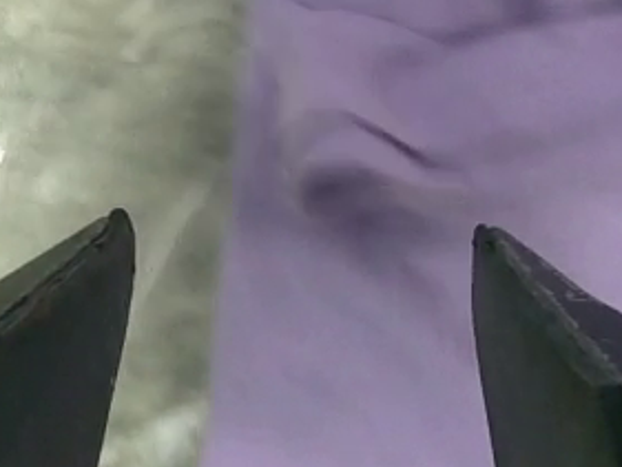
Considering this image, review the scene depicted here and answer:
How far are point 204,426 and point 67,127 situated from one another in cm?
9.2

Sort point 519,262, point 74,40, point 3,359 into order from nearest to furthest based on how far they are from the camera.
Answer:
point 3,359
point 519,262
point 74,40

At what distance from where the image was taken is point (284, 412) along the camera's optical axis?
24.2 cm

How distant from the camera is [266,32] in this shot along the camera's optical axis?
205mm

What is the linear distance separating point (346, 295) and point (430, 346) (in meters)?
0.030

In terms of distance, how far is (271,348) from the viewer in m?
0.232

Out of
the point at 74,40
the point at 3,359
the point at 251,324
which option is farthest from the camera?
the point at 251,324

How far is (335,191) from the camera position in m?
0.215

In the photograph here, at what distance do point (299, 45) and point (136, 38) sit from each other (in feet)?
0.127

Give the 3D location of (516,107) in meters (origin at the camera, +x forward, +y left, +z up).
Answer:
(0.219, -0.053, 0.032)

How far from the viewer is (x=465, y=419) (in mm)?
256

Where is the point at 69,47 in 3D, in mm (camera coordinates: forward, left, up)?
(199, 56, 43)

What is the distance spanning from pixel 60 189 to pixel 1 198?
1.4 centimetres

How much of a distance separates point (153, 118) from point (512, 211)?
3.87 inches

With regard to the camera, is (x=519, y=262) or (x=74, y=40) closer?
(x=519, y=262)

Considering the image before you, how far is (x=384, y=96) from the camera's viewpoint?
8.32 inches

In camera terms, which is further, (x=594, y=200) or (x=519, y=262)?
(x=594, y=200)

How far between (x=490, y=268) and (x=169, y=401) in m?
0.129

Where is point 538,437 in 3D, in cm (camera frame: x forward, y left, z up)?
(10.5, -2.7, -2.4)

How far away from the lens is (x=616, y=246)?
24.8cm

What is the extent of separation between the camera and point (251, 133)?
21.3 cm

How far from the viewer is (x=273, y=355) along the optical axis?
23.3cm
